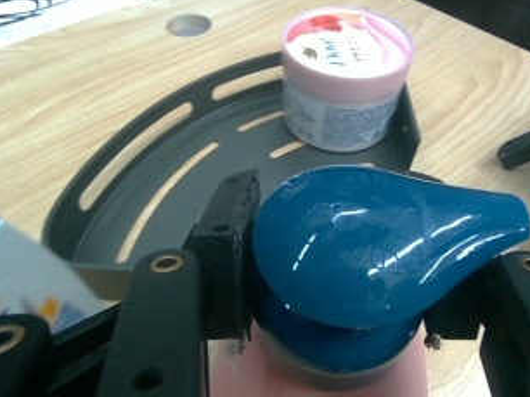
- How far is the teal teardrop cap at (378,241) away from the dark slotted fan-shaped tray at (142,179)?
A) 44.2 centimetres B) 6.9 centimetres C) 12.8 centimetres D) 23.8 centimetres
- D
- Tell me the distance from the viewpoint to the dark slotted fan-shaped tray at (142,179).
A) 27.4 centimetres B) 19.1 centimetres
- A
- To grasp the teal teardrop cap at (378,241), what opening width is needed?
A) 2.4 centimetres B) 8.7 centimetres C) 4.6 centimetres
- C
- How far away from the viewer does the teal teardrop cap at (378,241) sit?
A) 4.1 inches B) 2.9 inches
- B
